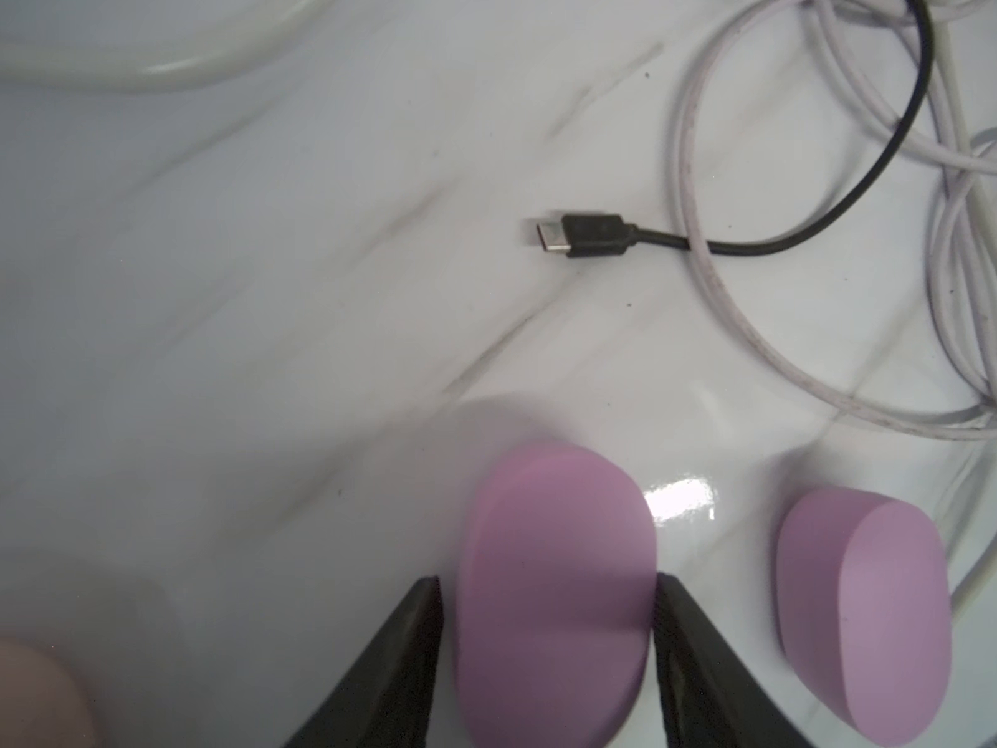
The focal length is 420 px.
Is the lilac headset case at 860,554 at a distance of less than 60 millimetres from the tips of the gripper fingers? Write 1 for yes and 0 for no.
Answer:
0
